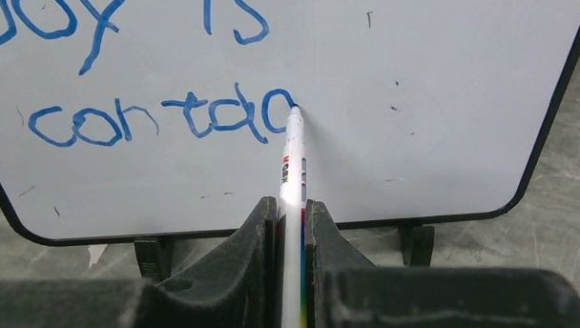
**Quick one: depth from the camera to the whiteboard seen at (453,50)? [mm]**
184 mm.

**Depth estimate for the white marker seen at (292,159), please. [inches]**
6.6 in.

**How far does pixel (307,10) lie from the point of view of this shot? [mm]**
178 mm.

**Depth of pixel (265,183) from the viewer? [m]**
0.227 m.

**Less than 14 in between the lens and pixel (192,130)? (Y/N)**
Y.

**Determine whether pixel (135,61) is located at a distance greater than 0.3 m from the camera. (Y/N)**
N.

